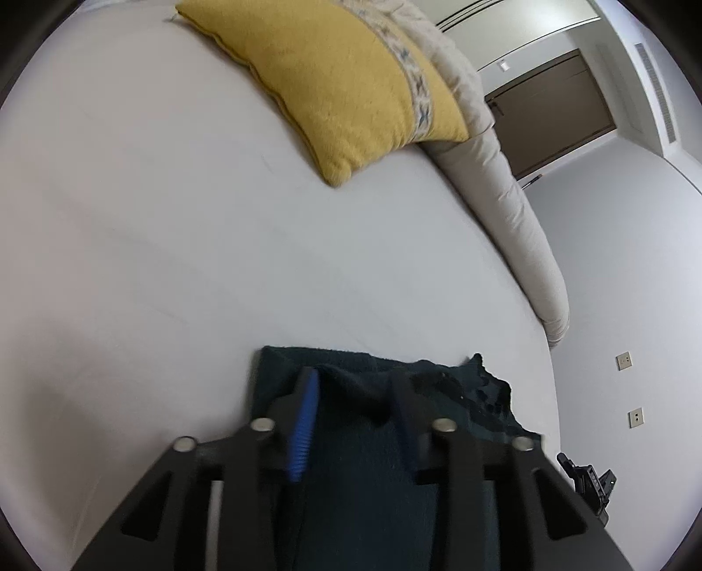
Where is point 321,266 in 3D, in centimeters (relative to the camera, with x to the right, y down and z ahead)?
(-2.0, -2.4, 18.2)

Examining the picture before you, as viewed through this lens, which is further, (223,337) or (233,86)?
(233,86)

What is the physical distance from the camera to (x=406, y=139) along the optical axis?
287 millimetres

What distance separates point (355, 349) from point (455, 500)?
0.428 feet

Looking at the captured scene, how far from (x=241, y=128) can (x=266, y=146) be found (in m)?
0.03

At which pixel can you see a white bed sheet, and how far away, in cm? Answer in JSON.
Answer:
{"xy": [174, 247], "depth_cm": 11.5}

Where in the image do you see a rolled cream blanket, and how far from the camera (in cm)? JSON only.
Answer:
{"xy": [505, 210], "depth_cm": 50.0}

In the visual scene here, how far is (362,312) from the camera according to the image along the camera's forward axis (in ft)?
0.63

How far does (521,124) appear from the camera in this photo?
1.64 metres

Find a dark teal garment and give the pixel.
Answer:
[351,438]

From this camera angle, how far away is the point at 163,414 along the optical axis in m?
0.09

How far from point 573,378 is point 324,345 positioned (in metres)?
1.58

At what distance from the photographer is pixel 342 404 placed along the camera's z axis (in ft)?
0.45

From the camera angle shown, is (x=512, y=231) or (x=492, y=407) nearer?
(x=492, y=407)

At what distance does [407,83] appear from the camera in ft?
0.80

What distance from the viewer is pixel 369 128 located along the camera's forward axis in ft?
0.75

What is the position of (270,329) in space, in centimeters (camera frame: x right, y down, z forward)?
(-4.3, 1.4, 13.9)

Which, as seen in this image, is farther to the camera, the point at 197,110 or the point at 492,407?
the point at 492,407

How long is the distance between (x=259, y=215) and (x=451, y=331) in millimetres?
219

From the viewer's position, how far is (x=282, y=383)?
121mm

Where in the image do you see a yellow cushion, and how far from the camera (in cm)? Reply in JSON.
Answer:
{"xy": [333, 83], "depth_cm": 19.8}
